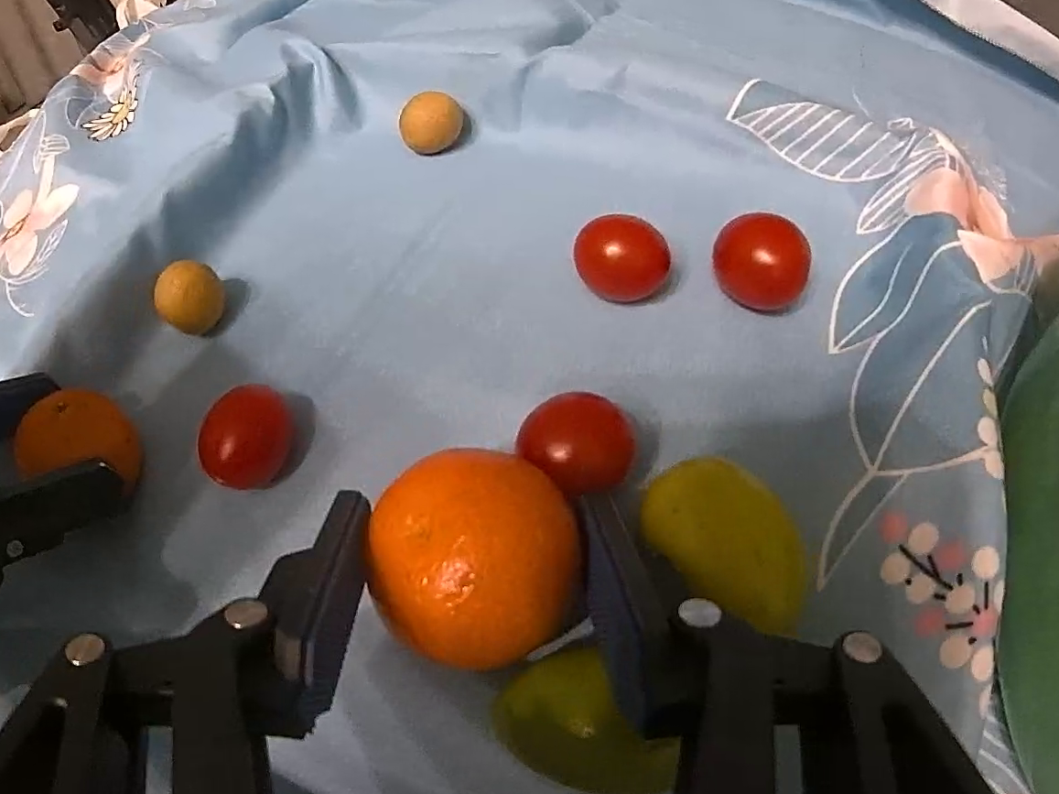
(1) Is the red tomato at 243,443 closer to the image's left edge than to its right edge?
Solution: Yes
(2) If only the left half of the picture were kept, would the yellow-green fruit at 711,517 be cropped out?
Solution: Yes
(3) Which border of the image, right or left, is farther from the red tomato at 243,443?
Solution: Right
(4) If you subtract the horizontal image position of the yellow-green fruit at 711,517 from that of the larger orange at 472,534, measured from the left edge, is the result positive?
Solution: No
